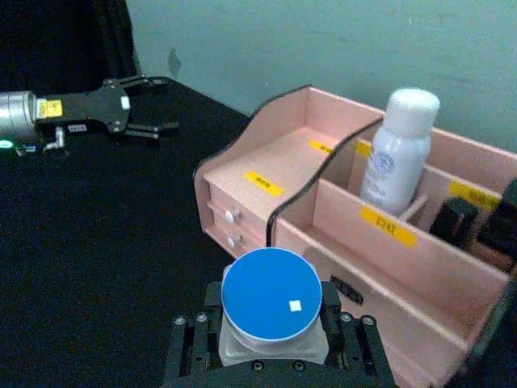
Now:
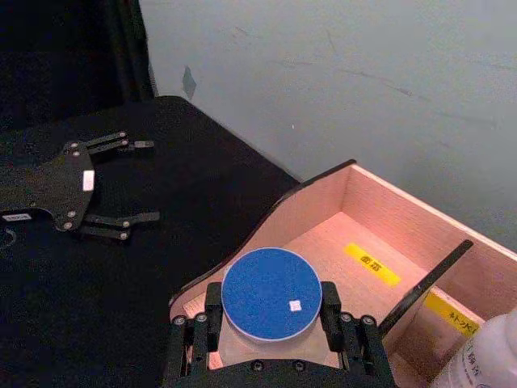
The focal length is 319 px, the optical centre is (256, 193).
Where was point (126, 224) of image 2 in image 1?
[156, 129]
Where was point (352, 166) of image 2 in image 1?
[309, 88]
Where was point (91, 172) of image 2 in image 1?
[126, 97]
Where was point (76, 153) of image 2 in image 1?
[113, 87]
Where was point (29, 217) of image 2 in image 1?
[85, 129]
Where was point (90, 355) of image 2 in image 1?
[130, 236]
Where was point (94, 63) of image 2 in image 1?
[85, 51]
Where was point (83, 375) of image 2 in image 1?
[129, 247]
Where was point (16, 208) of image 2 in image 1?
[78, 118]
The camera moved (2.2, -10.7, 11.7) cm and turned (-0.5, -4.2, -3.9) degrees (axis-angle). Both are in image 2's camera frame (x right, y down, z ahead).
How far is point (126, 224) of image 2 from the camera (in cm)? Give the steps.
Match in image 1: (156, 129)
Lens distortion: small
Without the rotation = (156, 129) rotated by (0.5, 4.2, 3.9) degrees = (186, 122)
Shift in y = 122 − 224 = -102 px
Pixels from centre = 122 − 193 = -71 px
Depth = (focal length × move down − pixels from centre × move ahead) / shift = (319 × (-10.7) − (-71) × 11.7) / (-102) = (-3413.3 − (-830.7)) / (-102) = -2582.6 / (-102) = 25.3 cm
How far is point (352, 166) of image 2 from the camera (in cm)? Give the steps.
Match in image 1: (309, 88)
Lens distortion: small
Without the rotation = (309, 88) rotated by (0.5, 4.2, 3.9) degrees = (341, 88)
Shift in y = 88 − 166 = -78 px
Pixels from centre = 88 − 193 = -105 px
Depth = (focal length × move down − pixels from centre × move ahead) / shift = (319 × (-10.7) − (-105) × 11.7) / (-78) = (-3413.3 − (-1228.5)) / (-78) = -2184.8 / (-78) = 28.0 cm
